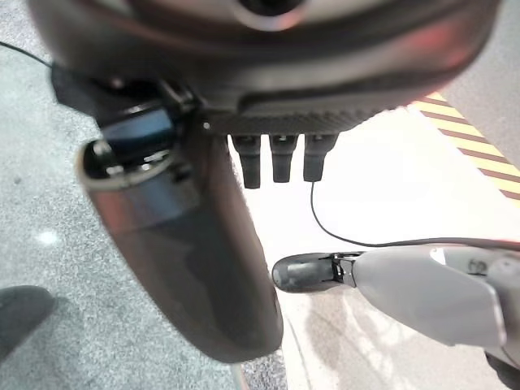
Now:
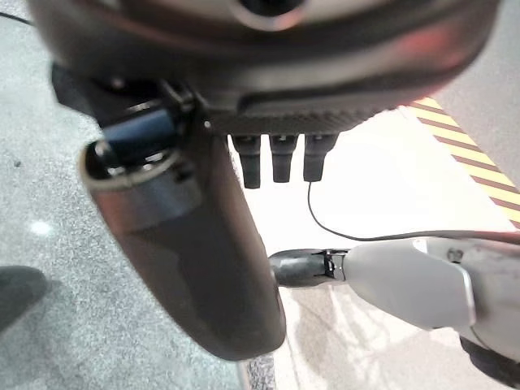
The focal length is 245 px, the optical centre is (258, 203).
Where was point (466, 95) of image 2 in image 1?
[470, 85]
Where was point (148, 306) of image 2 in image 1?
[155, 319]
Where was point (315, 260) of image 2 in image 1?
[323, 265]
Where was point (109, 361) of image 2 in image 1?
[119, 377]
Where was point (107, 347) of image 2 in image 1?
[117, 363]
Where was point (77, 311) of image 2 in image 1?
[85, 328]
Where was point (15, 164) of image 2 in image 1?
[16, 181]
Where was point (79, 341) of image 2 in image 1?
[88, 358]
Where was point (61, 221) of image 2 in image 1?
[64, 237]
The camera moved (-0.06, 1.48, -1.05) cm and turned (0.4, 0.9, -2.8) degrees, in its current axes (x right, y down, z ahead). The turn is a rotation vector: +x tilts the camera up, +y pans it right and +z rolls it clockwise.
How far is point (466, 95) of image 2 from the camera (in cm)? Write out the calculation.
Match in image 1: (470, 85)
Lens distortion: small
With the camera's turn undone = (470, 85) rotated by (-0.4, -0.9, 2.8) degrees = (468, 99)
Disparity in y = 99 − 95 = 4 px, too small to triangulate
Estimated depth ≈ 72.8 cm
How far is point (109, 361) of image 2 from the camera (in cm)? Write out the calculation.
Match in image 1: (119, 377)
Lens distortion: small
With the camera's turn undone = (119, 377) rotated by (-0.4, -0.9, 2.8) degrees = (105, 374)
Disparity in y = 374 − 361 = 13 px
Pixels from centre = 374 − 203 = 171 px
Depth = (focal length × move down − pixels from centre × move ahead) / disparity = (245 × 1.48 − 171 × (-1.05)) / 13 = (362.6 − (-179.55)) / 13 = 542.15 / 13 = 41.7 cm
